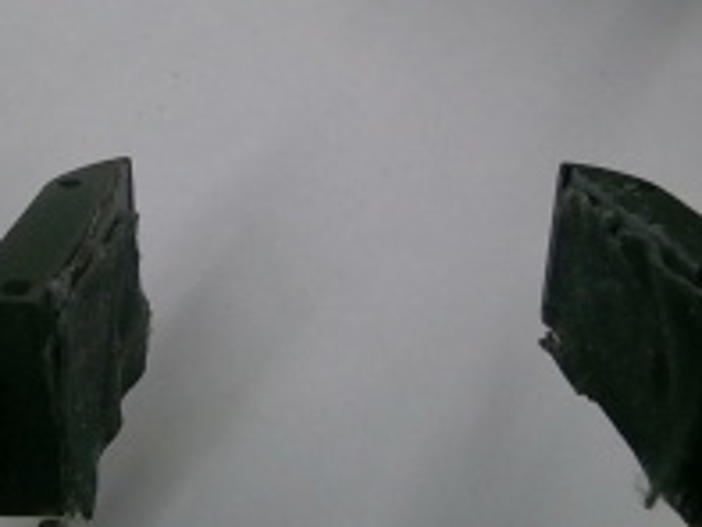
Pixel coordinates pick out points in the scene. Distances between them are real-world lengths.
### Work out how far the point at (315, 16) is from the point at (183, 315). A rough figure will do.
83 millimeters or so.

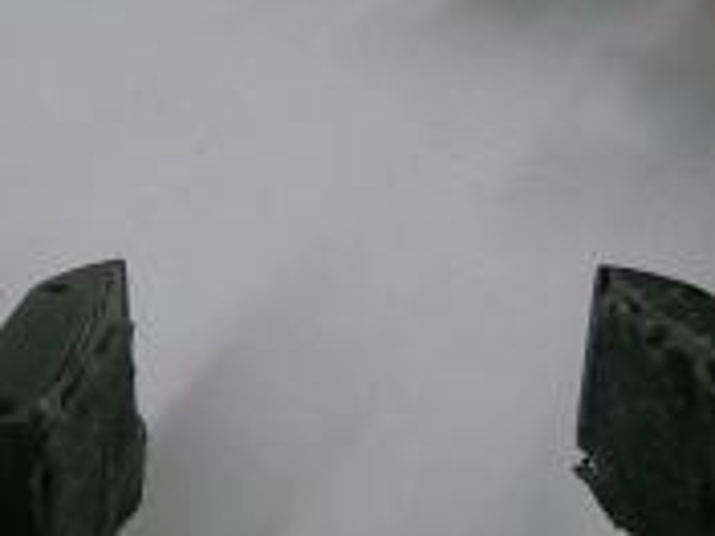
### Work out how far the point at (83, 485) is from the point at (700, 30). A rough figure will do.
198 millimeters or so.

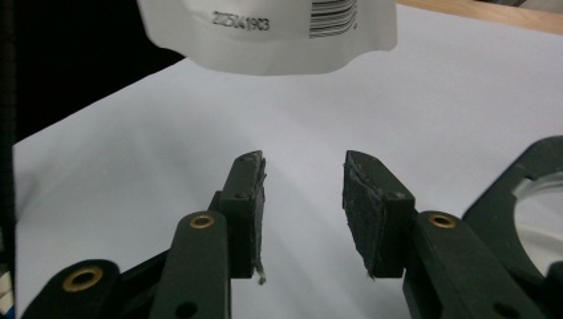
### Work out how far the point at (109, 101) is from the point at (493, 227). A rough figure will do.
415 millimeters or so.

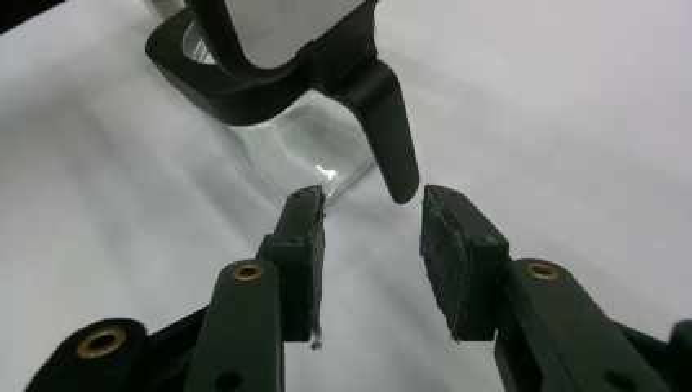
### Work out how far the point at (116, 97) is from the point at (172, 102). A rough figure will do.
57 millimeters or so.

